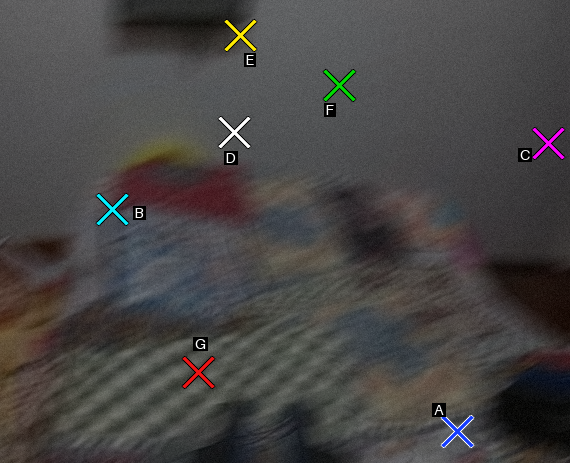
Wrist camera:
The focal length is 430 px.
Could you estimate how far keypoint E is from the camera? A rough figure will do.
1.31 m.

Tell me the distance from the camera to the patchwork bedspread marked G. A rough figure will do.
0.33 m.

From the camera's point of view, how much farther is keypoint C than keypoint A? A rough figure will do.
1.49 m.

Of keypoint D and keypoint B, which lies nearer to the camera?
Keypoint B.

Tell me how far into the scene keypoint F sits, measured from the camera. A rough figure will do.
1.46 m.

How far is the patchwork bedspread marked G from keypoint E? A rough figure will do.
1.24 m.

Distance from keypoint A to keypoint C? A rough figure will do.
1.98 m.

